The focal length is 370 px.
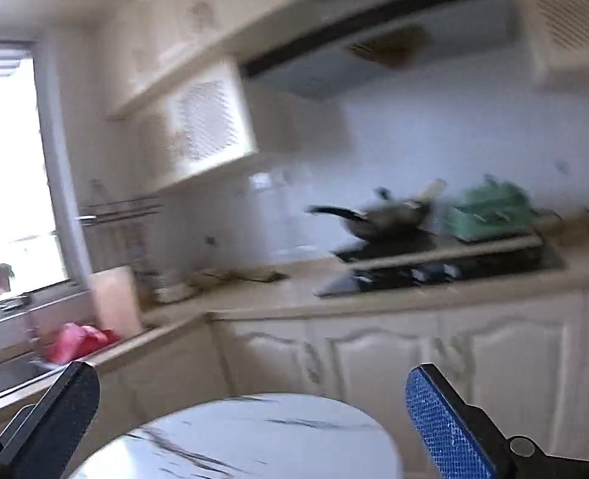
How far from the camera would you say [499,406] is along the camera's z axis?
2.863 ft

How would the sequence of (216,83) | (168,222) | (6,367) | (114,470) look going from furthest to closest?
(168,222) → (216,83) → (6,367) → (114,470)

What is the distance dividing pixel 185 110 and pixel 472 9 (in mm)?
1222

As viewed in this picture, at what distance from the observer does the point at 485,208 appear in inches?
36.09

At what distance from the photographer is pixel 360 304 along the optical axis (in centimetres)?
102.9

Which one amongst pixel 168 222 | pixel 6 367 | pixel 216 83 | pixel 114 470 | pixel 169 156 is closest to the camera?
pixel 114 470

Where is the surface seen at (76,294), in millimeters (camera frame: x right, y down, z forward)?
(-899, 221, 1356)

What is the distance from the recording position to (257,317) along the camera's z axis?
3.998 feet

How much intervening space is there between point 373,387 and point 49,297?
136.6cm

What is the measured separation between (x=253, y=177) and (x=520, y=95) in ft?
4.19

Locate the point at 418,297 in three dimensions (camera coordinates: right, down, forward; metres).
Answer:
(0.330, 0.148, 0.947)

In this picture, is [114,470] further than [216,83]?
No

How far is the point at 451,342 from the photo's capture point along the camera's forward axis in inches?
36.29

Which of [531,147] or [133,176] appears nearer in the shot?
[531,147]

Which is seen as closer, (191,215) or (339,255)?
(339,255)

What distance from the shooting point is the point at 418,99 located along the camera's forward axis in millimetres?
1378

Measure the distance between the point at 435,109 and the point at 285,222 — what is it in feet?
2.82

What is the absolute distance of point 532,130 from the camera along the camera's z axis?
1.18 metres

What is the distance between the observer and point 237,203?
1.89 metres

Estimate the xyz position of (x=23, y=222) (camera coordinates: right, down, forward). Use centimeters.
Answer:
(-122.0, -9.5, 138.4)

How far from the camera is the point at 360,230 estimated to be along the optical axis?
1.17 m

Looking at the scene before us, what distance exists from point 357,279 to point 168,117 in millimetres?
1100

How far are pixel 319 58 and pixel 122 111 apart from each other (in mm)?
1056
